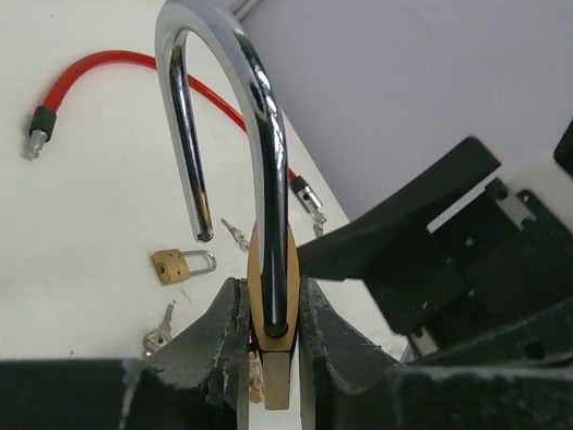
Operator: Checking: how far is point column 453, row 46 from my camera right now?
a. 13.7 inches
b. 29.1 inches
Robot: b. 29.1 inches
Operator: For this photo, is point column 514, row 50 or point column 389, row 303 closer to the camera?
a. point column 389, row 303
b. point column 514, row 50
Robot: a. point column 389, row 303
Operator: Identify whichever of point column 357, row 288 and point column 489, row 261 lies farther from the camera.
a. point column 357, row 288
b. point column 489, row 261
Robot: a. point column 357, row 288
